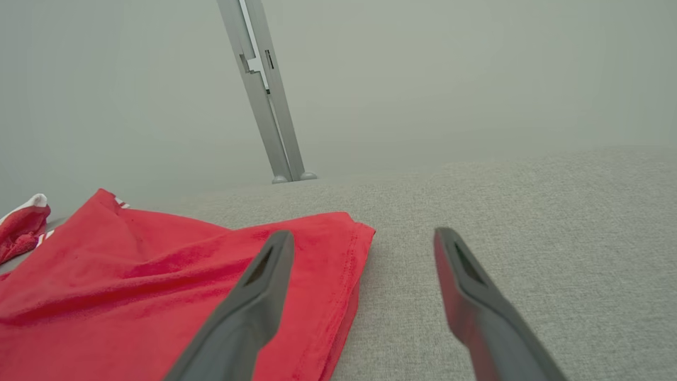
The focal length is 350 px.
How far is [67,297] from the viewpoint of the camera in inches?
9.71

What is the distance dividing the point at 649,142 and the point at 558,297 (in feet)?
2.344

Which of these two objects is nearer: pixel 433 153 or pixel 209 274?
pixel 209 274

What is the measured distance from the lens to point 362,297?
0.246 metres

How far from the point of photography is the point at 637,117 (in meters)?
0.677

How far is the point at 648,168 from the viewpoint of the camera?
346 mm

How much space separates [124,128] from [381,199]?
2.196 feet

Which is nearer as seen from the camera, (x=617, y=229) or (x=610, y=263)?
(x=610, y=263)

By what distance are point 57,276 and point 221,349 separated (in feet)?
0.923

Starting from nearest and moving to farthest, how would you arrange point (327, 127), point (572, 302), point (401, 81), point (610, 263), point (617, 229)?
point (572, 302), point (610, 263), point (617, 229), point (401, 81), point (327, 127)

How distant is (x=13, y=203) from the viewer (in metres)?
0.885

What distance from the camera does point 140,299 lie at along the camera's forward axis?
255 mm

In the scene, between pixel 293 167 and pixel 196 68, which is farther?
pixel 293 167

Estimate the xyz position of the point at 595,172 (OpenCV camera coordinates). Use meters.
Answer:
(0.265, -0.019, 0.351)

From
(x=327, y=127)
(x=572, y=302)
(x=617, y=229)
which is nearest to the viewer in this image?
(x=572, y=302)

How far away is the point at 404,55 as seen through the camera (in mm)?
666

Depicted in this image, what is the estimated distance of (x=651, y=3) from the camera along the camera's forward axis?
1.927 feet

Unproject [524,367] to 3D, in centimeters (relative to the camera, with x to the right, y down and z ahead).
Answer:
(3.6, 3.4, 6.4)

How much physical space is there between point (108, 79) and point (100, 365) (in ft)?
2.294

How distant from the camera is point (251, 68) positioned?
70.4cm

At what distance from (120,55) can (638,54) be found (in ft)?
3.234

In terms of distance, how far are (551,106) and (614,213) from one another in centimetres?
47.9

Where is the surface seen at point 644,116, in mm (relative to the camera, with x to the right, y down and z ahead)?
(613, -149, 675)
